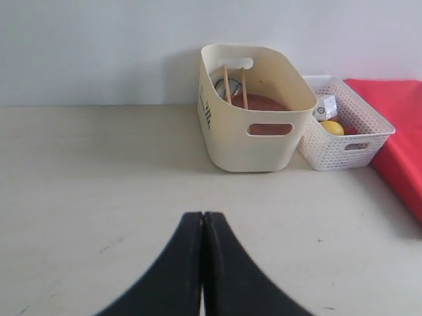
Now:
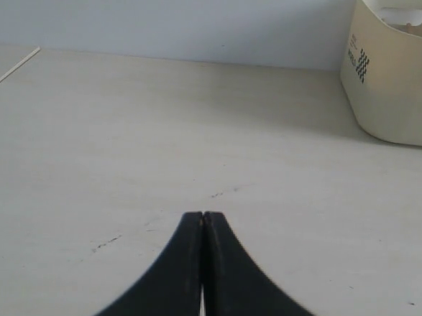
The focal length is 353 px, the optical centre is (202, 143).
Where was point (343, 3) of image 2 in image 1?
[191, 55]
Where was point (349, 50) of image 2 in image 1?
[200, 95]
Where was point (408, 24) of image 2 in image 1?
[242, 68]
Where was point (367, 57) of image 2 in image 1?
[209, 111]
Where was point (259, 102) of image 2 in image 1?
[133, 147]
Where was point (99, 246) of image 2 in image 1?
out of view
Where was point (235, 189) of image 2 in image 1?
[119, 240]
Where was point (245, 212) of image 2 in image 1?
[129, 259]
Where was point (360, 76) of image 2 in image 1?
[207, 122]
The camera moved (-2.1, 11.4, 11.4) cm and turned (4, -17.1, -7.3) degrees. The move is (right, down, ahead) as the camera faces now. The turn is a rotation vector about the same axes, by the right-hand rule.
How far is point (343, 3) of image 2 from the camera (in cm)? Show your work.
Same point in image 1: (191, 55)
Lens distortion: small
Corrected for the turn = (191, 55) rotated by (-4, 17.1, 7.3) degrees = (308, 84)
Shift in y = 84 − 3 = 81 px
Pixels from centre = 84 − 143 = -59 px
Depth = (focal length × move down − pixels from centre × move ahead) ÷ shift = (353 × 11.4 − (-59) × 11.4) ÷ 81 = (4024.2 − (-672.6)) ÷ 81 = 4696.8 ÷ 81 = 58.0 cm
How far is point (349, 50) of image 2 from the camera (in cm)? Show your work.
Same point in image 1: (200, 95)
Lens distortion: small
Corrected for the turn = (200, 95) rotated by (-4, 17.1, 7.3) degrees = (313, 125)
Shift in y = 125 − 50 = 75 px
Pixels from centre = 125 − 143 = -18 px
Depth = (focal length × move down − pixels from centre × move ahead) ÷ shift = (353 × 11.4 − (-18) × 11.4) ÷ 75 = (4024.2 − (-205.2)) ÷ 75 = 4229.4 ÷ 75 = 56.4 cm
